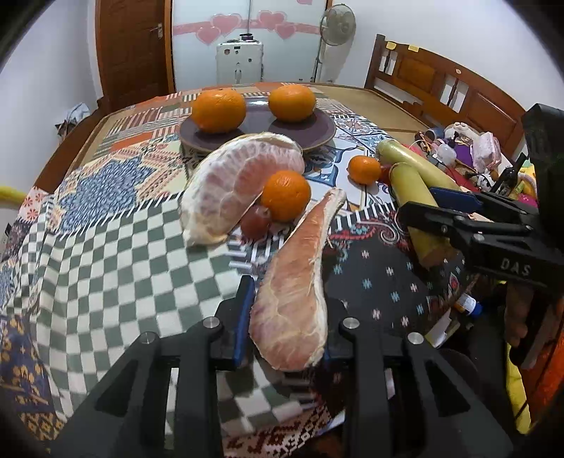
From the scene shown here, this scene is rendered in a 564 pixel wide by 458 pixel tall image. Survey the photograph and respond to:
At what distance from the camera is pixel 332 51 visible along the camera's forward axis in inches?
57.47

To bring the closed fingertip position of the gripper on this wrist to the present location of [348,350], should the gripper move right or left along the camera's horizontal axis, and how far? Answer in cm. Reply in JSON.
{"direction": "right", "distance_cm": 2.4}

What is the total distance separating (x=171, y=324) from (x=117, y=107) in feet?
9.530

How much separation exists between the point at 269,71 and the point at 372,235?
2188 millimetres

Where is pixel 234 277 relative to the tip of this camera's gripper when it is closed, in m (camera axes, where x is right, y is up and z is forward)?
(-0.030, 0.003, 0.001)

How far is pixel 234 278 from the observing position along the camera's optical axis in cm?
13.1

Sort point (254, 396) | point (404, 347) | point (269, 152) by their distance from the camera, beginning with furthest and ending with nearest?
point (269, 152) > point (254, 396) > point (404, 347)

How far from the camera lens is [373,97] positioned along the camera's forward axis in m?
1.236

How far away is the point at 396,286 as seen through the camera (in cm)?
13.2

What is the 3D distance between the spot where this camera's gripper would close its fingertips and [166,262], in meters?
0.081

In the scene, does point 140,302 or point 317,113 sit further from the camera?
point 317,113

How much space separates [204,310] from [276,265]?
0.054 metres

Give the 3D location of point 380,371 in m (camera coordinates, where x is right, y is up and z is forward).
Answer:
(0.031, -0.045, 0.051)

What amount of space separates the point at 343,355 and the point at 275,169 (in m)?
0.137

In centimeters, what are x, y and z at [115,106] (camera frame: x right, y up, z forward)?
(-200.0, 143.2, 169.4)

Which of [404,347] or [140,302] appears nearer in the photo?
[404,347]

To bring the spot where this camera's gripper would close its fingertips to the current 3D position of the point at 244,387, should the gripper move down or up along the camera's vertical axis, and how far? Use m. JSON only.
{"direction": "down", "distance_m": 0.048}

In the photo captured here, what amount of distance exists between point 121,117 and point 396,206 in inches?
48.55

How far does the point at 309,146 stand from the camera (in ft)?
0.680

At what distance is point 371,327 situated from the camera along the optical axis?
0.239ft

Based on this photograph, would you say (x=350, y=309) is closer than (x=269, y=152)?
Yes

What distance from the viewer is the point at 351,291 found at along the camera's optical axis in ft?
0.424

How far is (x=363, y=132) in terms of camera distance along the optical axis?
0.985 feet

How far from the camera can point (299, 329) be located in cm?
7.5

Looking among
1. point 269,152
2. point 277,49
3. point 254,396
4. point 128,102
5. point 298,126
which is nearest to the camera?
point 254,396

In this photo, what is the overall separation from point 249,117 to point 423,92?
136.2cm

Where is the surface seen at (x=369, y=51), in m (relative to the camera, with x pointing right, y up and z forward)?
(0.705, 1.430, 1.221)
